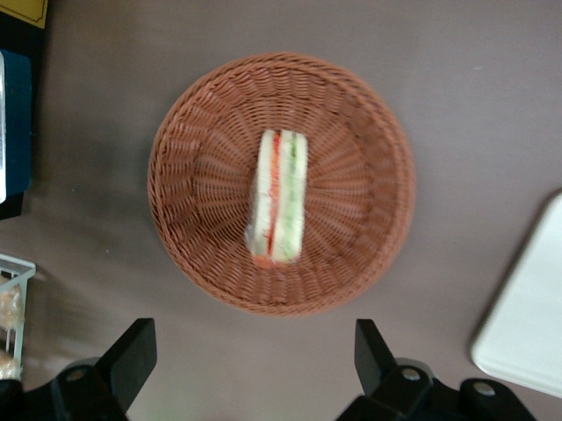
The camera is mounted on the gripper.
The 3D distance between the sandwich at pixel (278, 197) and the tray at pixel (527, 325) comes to 0.370 m.
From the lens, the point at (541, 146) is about 0.385 m away.
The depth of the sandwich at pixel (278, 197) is 0.341 m.
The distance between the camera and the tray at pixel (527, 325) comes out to 0.437 m.
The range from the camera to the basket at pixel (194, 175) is 0.425 m.
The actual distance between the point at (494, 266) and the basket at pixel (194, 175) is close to 0.393 m.
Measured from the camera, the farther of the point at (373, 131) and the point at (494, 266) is the point at (494, 266).
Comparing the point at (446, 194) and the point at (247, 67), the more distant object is the point at (446, 194).
